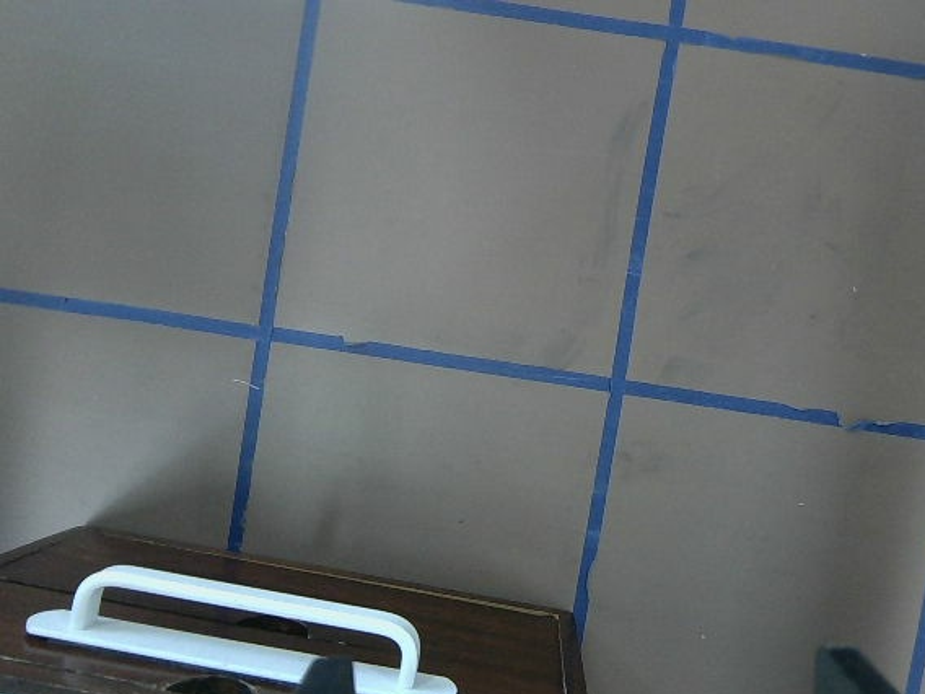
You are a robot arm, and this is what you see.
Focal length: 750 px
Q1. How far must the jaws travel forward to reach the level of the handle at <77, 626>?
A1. 19.4 cm.

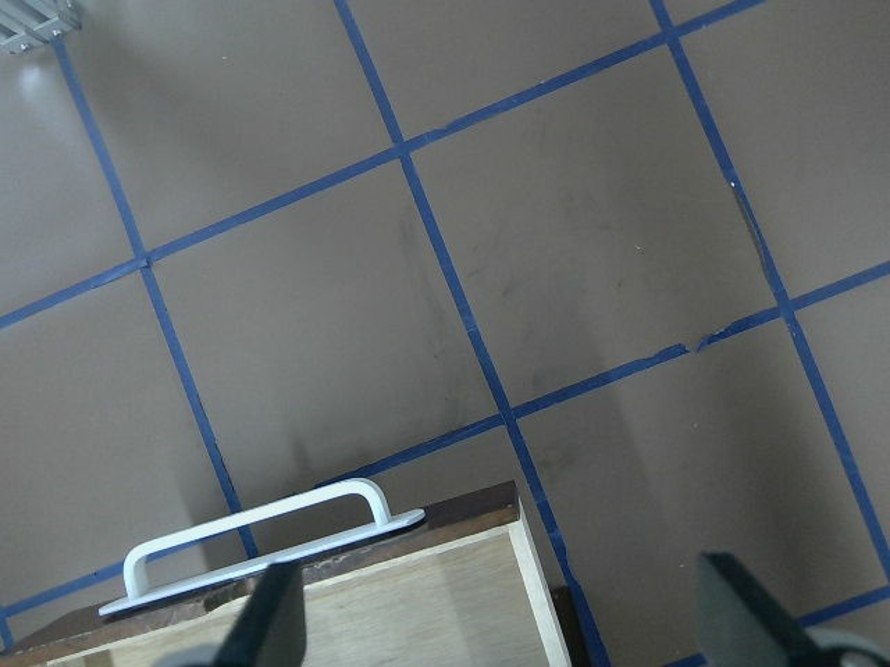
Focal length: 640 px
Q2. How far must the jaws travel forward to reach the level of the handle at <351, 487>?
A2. 22.0 cm.

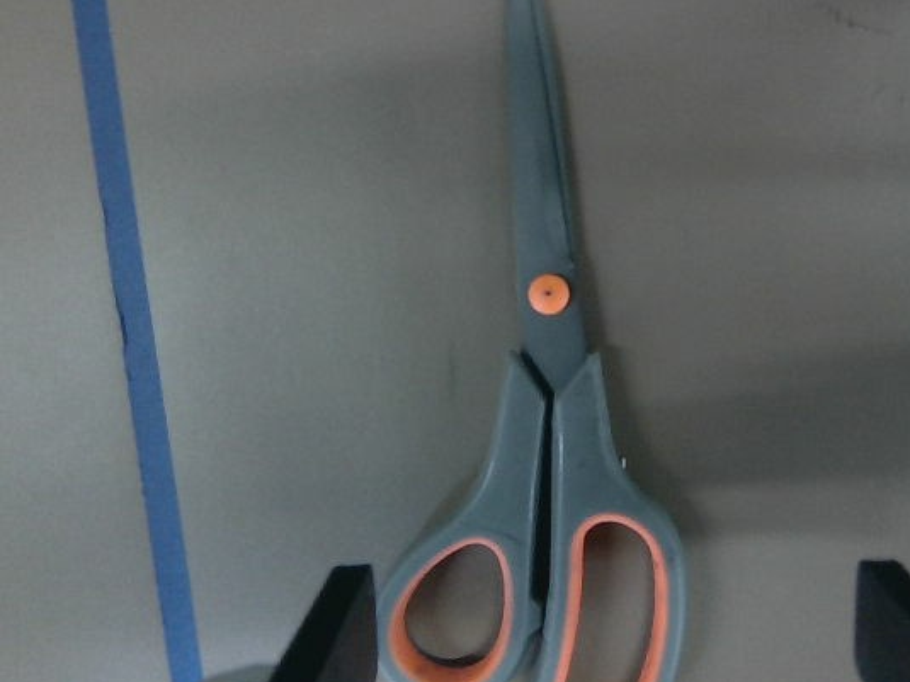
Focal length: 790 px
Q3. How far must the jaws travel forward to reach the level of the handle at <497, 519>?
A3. 3.4 cm.

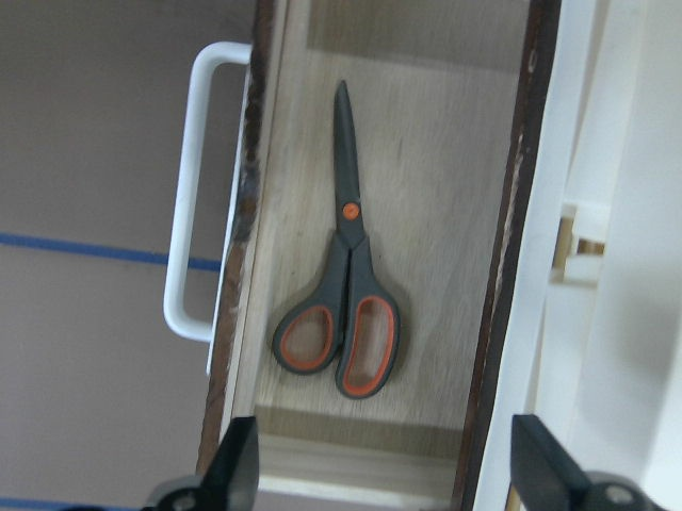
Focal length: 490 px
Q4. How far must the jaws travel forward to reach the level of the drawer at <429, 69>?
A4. 14.5 cm.

